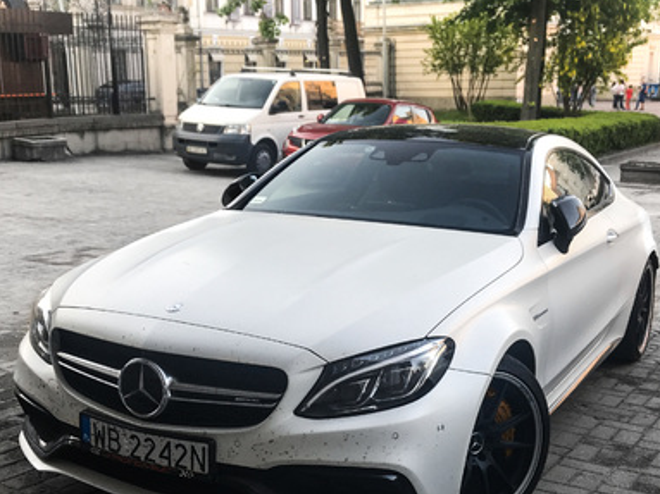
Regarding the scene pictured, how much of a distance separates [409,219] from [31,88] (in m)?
17.9

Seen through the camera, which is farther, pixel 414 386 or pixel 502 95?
pixel 502 95

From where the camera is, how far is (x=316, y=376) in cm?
319

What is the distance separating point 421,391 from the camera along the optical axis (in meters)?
3.25

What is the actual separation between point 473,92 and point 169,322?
121 feet

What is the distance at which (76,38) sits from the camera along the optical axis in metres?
21.4

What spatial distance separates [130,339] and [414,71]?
132ft

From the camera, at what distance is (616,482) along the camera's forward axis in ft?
14.1

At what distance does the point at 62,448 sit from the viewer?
3596 mm

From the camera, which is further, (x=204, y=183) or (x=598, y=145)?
(x=598, y=145)

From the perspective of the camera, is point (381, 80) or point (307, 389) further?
point (381, 80)

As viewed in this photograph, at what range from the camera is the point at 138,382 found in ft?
11.0

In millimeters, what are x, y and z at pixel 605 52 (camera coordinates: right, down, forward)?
(7860, -5544, 26375)

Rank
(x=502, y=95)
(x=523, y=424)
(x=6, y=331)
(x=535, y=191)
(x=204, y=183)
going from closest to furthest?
(x=523, y=424)
(x=535, y=191)
(x=6, y=331)
(x=204, y=183)
(x=502, y=95)

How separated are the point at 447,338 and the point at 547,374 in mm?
1057

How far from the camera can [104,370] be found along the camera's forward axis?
3.46 m

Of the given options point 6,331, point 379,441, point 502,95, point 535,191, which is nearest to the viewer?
point 379,441

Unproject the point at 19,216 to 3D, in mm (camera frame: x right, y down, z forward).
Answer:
(-4213, -420, 12438)

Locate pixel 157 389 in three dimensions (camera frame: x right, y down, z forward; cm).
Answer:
(-63, 52, 330)

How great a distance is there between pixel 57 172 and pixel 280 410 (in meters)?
15.4

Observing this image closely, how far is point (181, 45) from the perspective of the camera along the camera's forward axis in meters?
25.5

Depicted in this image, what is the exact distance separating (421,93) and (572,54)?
16.0 metres

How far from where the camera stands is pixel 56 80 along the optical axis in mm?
22102
